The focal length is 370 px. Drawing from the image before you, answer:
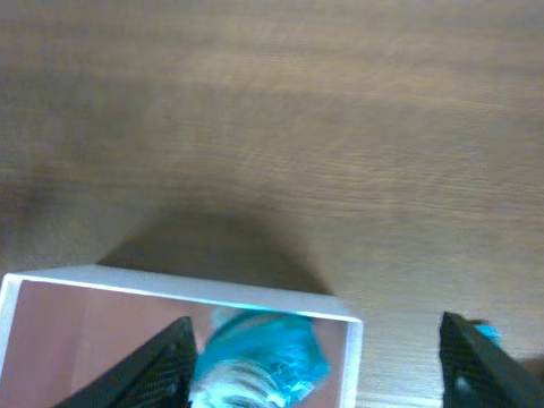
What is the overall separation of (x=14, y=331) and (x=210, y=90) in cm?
21.3

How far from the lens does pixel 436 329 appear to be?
0.284m

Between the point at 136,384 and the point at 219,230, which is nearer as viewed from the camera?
the point at 136,384

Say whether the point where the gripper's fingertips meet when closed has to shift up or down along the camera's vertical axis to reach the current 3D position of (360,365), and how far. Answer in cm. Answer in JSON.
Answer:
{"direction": "down", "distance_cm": 9.2}

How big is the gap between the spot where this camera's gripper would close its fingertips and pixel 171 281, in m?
0.188

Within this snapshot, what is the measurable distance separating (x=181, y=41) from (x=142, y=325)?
234 millimetres

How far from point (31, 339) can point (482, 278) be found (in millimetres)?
324

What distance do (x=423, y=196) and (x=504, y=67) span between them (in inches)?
5.55

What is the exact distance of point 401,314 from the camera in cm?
28.6

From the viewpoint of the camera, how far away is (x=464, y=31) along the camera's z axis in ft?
1.022

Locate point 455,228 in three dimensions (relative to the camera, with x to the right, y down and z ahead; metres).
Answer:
(0.152, 0.020, 0.292)

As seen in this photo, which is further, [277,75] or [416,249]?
[277,75]

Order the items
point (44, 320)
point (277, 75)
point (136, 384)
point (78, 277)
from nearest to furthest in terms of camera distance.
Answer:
point (136, 384) → point (78, 277) → point (44, 320) → point (277, 75)

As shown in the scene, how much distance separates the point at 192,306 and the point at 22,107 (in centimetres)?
21.3

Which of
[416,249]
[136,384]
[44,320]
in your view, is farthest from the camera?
[416,249]

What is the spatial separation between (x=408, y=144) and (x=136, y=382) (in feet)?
0.938

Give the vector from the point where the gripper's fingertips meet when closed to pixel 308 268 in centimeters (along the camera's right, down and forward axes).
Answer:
(2.2, 1.7, 19.9)

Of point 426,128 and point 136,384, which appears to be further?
point 426,128

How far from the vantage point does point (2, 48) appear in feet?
1.054

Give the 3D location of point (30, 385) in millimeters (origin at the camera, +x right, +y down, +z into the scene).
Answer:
(-150, 113, 242)

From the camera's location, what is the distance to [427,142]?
301 millimetres

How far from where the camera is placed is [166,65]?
0.316m

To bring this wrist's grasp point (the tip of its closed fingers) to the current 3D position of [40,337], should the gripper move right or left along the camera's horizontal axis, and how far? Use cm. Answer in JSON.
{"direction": "left", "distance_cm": 15.5}

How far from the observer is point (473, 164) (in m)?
0.298

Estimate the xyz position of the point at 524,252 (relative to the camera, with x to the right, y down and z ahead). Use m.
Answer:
(0.211, 0.040, 0.289)

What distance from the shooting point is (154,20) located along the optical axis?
32.1 cm

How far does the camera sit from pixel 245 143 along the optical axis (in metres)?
0.306
